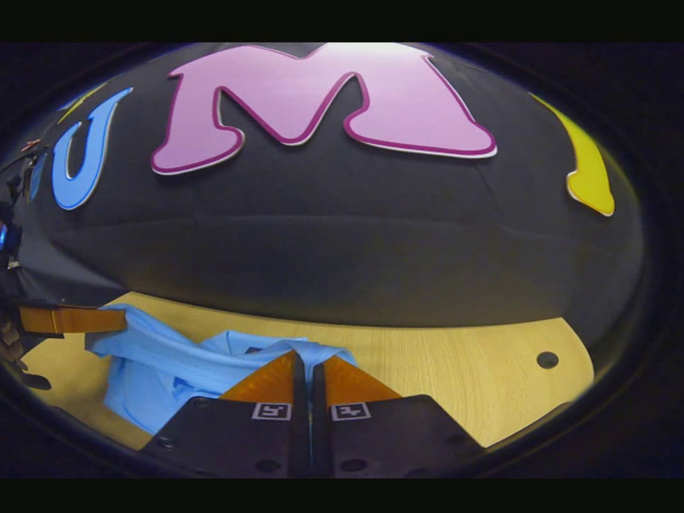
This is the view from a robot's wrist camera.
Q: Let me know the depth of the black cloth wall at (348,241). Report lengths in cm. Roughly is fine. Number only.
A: 24
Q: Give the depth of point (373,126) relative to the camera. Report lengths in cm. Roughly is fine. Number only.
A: 15
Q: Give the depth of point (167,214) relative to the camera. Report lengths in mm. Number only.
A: 216
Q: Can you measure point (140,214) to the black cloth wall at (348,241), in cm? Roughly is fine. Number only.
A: 32
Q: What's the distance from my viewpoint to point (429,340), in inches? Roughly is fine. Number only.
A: 13
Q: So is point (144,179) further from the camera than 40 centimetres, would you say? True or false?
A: false
